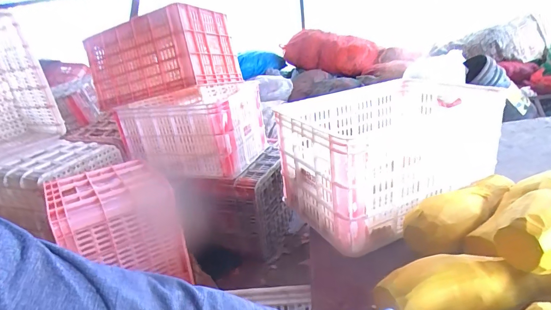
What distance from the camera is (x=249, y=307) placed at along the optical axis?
31.0 centimetres

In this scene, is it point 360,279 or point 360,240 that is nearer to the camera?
point 360,240

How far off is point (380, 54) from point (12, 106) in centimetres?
215.7

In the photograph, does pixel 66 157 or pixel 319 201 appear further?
pixel 66 157

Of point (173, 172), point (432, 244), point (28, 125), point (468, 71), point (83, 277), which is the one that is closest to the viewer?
point (83, 277)

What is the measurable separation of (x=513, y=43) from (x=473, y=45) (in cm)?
23.5

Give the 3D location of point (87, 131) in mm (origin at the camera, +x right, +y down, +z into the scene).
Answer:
(-833, -105, 1498)

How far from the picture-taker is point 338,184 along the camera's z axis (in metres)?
0.71

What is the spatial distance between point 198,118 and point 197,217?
403mm

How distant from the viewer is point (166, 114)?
1.23 metres

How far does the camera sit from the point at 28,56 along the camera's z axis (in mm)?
1340

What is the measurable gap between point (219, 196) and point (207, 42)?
22.34 inches

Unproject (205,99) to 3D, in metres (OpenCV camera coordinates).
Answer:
(-0.262, -0.207, 1.264)

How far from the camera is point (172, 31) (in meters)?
1.14

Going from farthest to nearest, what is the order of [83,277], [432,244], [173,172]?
[173,172]
[432,244]
[83,277]

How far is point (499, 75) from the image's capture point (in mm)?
1822

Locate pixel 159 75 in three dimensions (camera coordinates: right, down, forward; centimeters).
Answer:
(-41.0, -28.0, 119.7)

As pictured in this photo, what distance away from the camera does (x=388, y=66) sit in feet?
7.37

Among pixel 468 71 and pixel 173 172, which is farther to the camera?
pixel 468 71

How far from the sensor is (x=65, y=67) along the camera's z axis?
90.78 inches

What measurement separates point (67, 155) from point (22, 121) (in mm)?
457

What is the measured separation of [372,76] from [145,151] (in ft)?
5.08

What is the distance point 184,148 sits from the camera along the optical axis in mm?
1274
